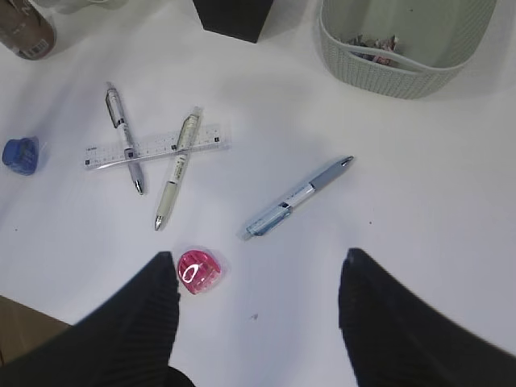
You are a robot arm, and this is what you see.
The width across the pink sharpener works out to 3.8 cm.
The camera sees the pink sharpener at a depth of 40.0 cm.
Looking through the camera, the blue-grey pen at column 284, row 210 is about 41.5 cm away.
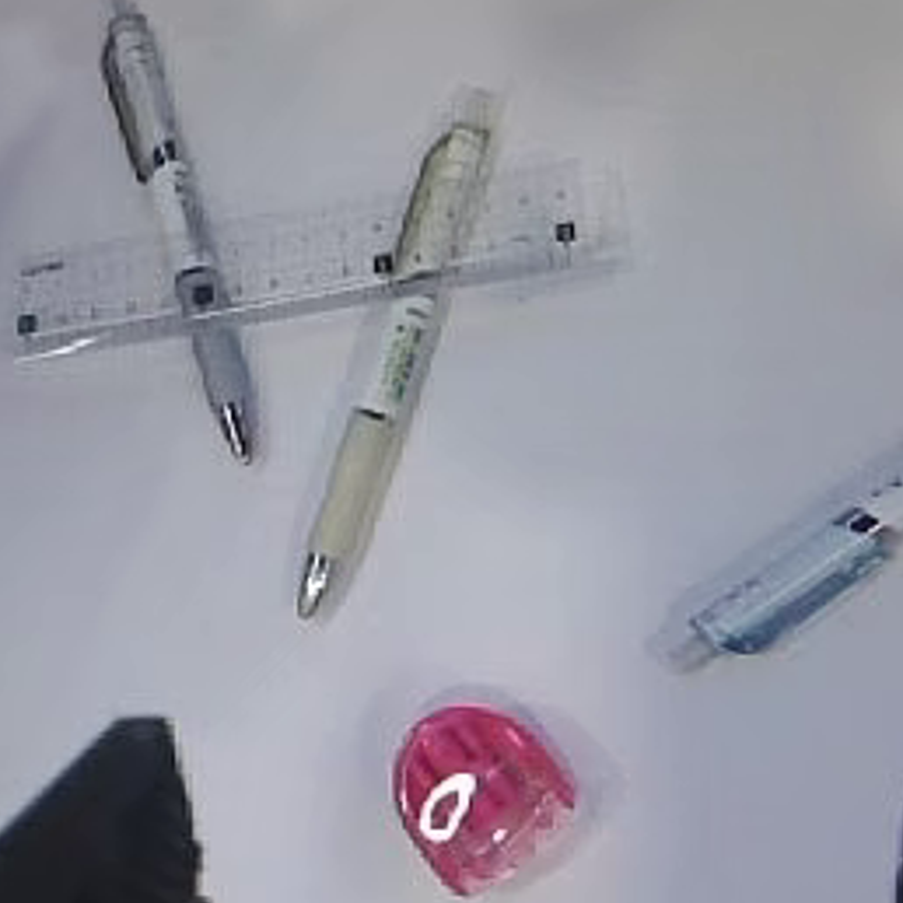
The camera sees the pink sharpener at a depth of 40.4 cm.
Looking through the camera, the ruler is about 45.4 cm away.
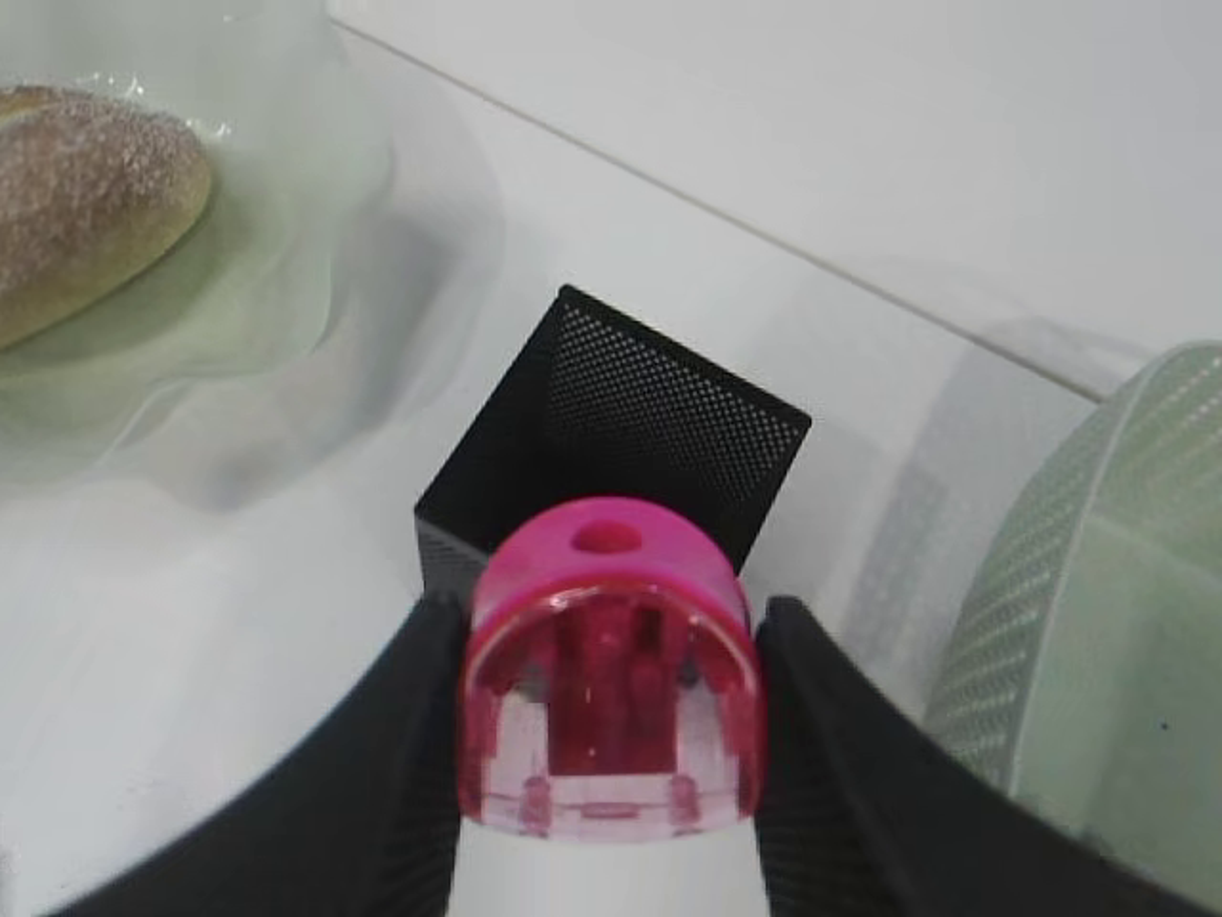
The camera sees the pink pencil sharpener at a depth of 10.1 cm.
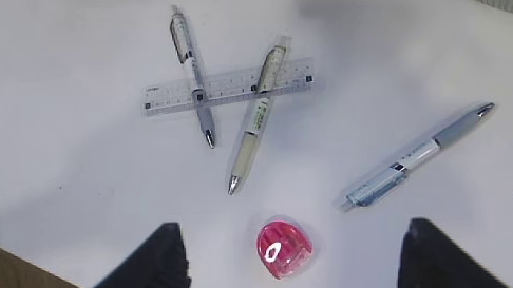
The camera sees the pink sharpener at a depth of 40.5 cm.
